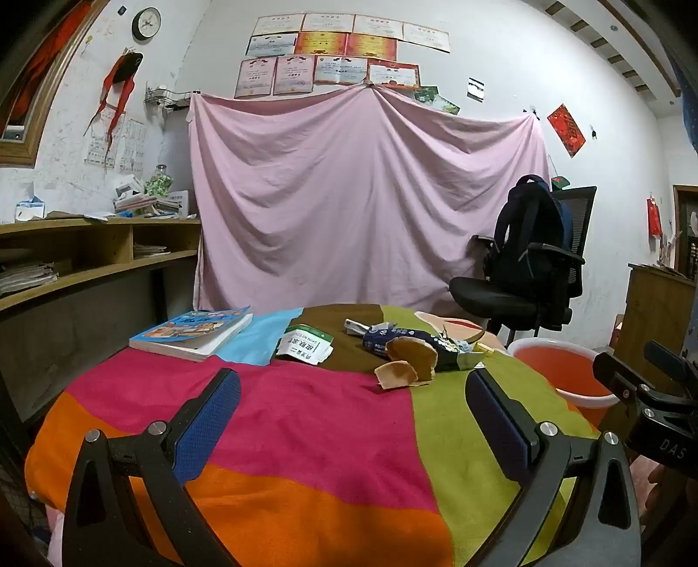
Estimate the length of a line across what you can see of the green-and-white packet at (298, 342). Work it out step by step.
Physical span ≈ 6.4 cm
Endpoints: (281, 338), (332, 350)
Span in the image = √((332 − 281)² + (350 − 338)²) = 52 px
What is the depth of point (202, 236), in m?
1.03
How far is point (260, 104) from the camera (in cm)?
100.1
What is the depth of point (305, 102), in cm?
103.2
